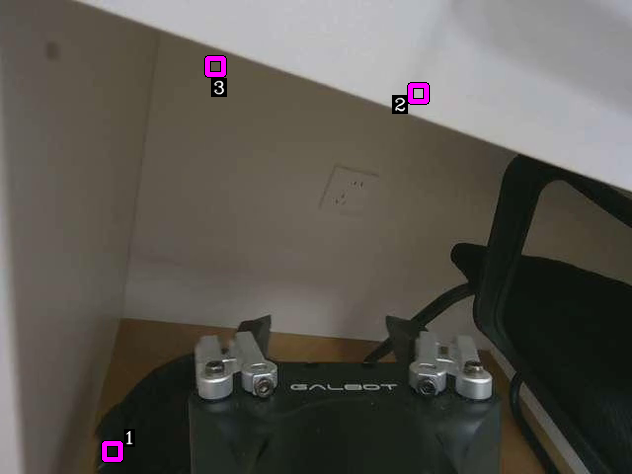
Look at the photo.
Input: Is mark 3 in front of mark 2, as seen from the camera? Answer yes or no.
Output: no
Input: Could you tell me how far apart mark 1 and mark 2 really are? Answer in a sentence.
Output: The distance separating mark 1 and mark 2 is roughly 14.6 in.
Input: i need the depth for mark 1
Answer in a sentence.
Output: The camera is separated from mark 1 by 13.0 in.
